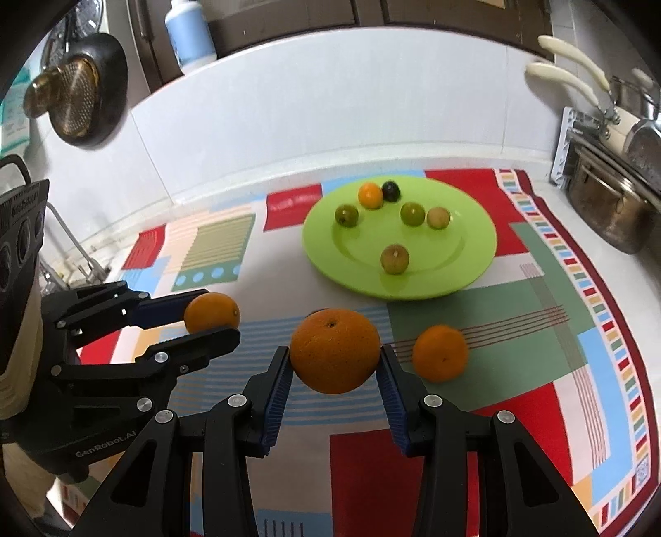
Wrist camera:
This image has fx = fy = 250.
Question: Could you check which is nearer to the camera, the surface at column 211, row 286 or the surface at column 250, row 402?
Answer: The surface at column 250, row 402.

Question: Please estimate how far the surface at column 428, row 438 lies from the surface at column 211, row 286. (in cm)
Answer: About 28.3 centimetres.

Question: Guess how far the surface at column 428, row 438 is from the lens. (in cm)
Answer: About 6.2 centimetres.

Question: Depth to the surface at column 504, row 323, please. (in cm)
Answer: About 18.9 centimetres.

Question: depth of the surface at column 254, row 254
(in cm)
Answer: About 30.4 centimetres.

